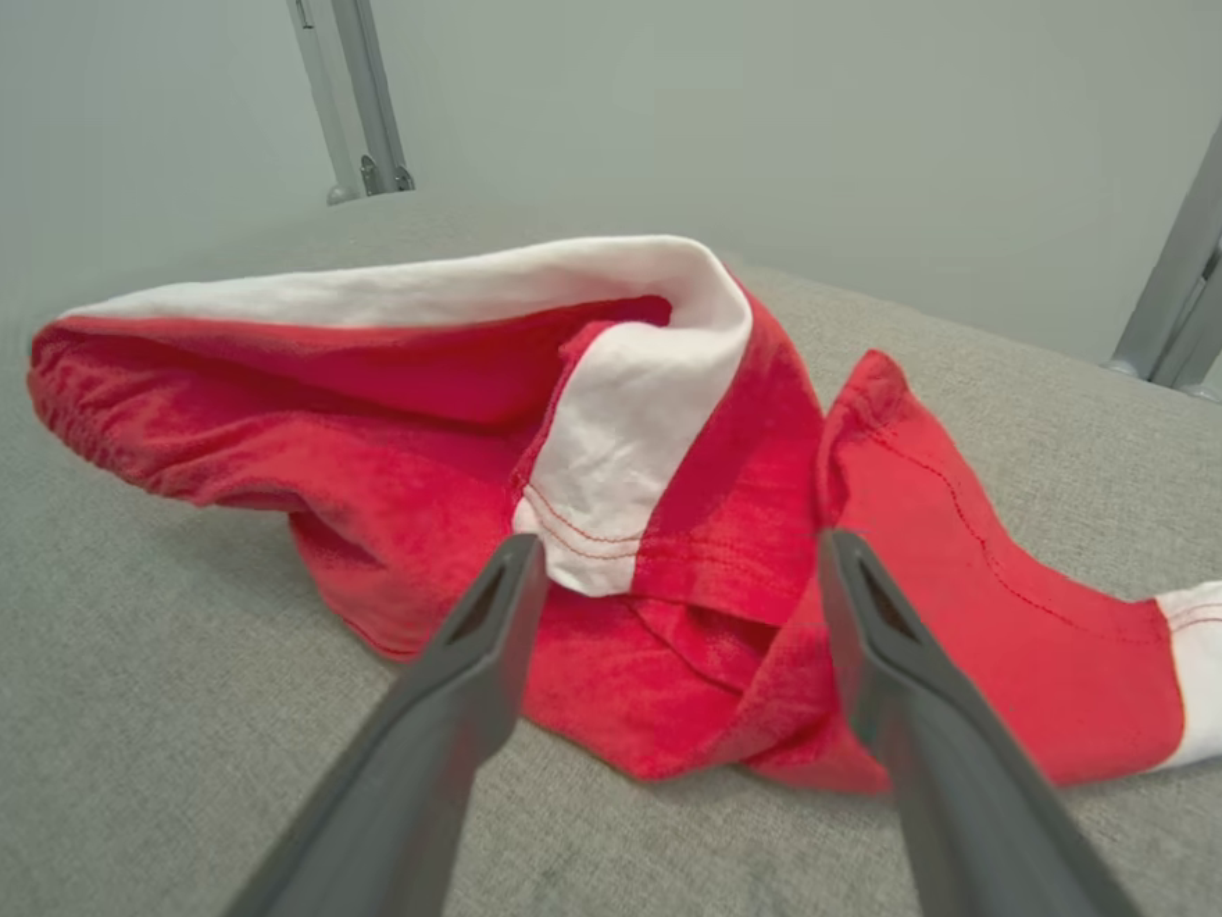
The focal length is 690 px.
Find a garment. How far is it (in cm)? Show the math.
Location: (670, 516)
Endpoints: (541, 725), (778, 323)
Apparent size = √((778 − 541)² + (725 − 323)²) = 467 px
Real size ≈ 12.5 cm
Depth = focal length × real size / apparent size = 690 × 12.5 / 467 = 18.5 cm
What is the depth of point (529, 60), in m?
0.781
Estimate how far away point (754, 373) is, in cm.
17.6
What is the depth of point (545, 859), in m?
0.167
